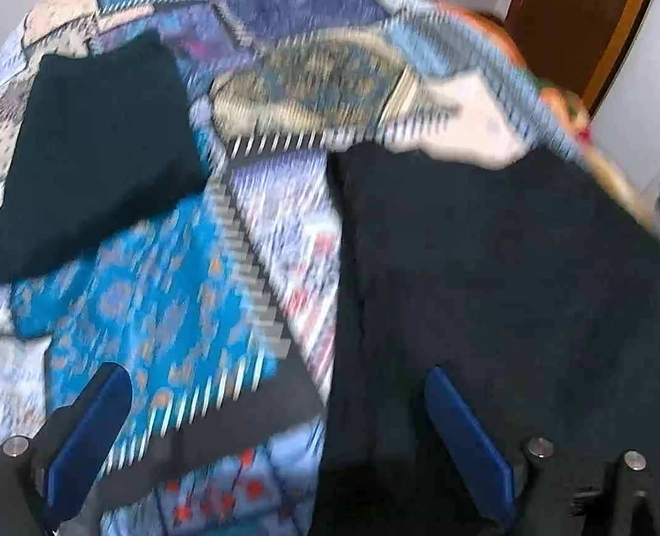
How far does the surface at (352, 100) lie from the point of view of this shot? 33.0 cm
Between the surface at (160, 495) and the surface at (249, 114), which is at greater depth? the surface at (249, 114)
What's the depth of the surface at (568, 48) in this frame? 150.3 cm
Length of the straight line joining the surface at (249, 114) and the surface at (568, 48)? 211.2 cm
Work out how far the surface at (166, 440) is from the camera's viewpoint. 17.0 cm
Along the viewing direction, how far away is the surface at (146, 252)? 26.9 cm
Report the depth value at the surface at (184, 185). 26.9 cm
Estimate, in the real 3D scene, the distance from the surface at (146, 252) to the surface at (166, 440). 15.4 cm
